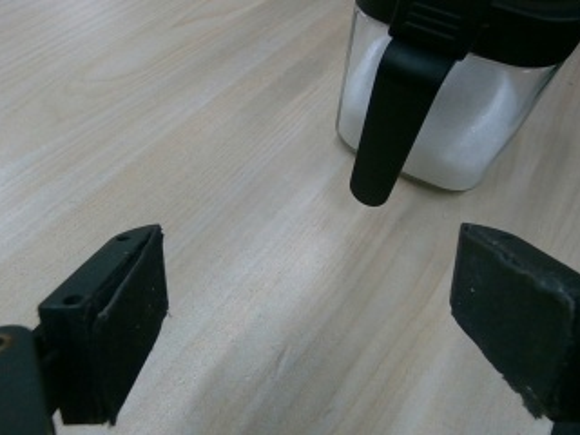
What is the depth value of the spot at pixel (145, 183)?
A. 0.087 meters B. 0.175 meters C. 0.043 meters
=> B.
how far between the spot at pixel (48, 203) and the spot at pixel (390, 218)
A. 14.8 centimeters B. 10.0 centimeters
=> A.
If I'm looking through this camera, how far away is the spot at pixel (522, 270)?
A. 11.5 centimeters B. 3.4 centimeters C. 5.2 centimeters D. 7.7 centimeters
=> D.
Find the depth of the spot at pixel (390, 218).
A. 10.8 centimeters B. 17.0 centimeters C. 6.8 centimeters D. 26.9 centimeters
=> B.
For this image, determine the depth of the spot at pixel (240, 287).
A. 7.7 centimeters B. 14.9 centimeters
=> B.
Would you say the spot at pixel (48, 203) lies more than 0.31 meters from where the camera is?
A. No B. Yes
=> A.
